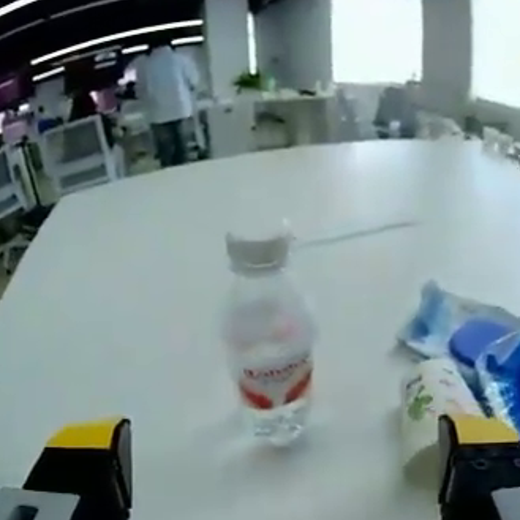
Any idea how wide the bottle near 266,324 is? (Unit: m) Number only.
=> 0.05
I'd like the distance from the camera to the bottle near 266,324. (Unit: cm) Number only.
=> 17
